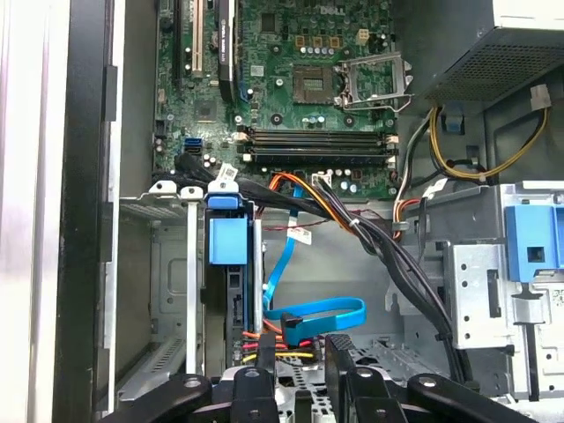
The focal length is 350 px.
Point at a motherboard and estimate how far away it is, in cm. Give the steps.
Pixel: (267, 84)
Endpoints: (156, 99), (370, 99)
Span in the image = 370 - 156 = 214 px
Actual span: about 21.7 cm
Distance = focal length * actual span / span in the image = 350 * 21.7 / 214 = 35.5 cm
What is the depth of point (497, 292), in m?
0.207
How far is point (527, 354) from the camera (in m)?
0.208
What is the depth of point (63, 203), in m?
0.177
